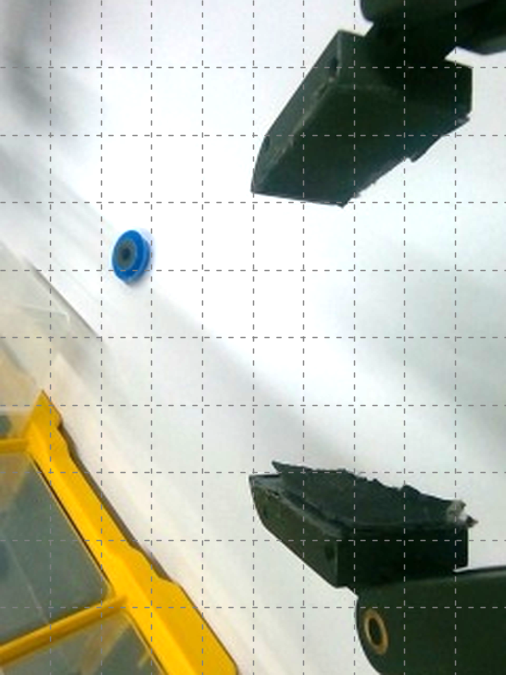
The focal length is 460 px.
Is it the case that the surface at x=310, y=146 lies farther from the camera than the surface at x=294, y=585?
No

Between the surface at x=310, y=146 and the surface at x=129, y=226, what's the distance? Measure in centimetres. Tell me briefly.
The estimated distance from the surface at x=129, y=226 to the surface at x=310, y=146 is 22 cm.

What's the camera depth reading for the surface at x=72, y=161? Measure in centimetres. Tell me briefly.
In this image, the depth of the surface at x=72, y=161 is roughly 33 cm.

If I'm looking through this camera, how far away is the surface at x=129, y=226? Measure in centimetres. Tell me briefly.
From where the picture was taken, the surface at x=129, y=226 is about 29 cm away.

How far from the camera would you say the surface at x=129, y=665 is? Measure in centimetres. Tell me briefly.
The z-distance from the camera to the surface at x=129, y=665 is 20 cm.

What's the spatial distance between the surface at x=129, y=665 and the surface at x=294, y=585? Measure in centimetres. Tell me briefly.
The estimated distance from the surface at x=294, y=585 to the surface at x=129, y=665 is 9 cm.

